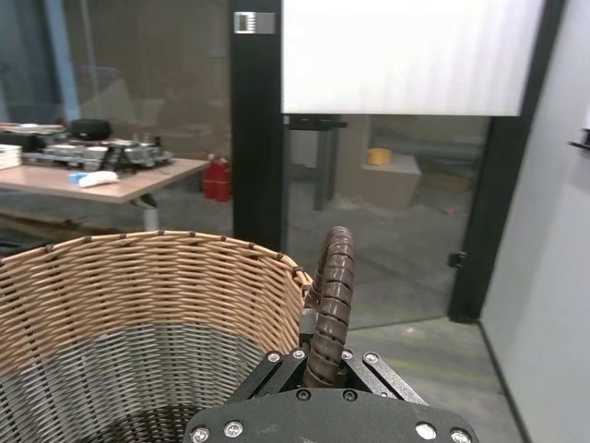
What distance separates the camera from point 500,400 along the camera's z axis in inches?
55.35

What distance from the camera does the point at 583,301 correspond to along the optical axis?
1014mm

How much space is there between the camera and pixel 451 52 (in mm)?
1169

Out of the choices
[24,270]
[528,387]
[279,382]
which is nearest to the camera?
[279,382]

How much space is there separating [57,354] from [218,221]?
1918mm

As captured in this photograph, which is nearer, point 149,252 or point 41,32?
point 149,252

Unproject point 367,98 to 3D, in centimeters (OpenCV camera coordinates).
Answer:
(24.5, -42.3, 122.8)

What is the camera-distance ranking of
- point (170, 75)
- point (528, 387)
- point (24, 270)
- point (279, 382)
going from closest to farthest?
point (279, 382) → point (24, 270) → point (528, 387) → point (170, 75)

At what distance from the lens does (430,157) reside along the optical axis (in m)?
1.334

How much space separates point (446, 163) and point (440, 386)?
2.908ft

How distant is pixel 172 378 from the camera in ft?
1.462

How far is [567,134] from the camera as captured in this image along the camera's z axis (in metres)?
1.146

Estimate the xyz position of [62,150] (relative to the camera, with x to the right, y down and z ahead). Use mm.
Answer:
(-1063, -332, 1647)

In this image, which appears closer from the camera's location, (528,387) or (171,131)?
(528,387)

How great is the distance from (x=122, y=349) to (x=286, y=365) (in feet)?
1.172

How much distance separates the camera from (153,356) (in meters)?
0.436

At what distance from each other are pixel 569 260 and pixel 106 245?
125.3 cm

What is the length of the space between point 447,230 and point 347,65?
0.757m

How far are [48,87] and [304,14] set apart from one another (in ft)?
8.114

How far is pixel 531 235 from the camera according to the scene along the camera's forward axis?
1307 millimetres

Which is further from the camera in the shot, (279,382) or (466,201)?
(466,201)

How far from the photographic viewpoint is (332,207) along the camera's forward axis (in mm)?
1406

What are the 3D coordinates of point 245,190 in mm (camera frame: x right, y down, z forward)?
(-196, -131, 1449)
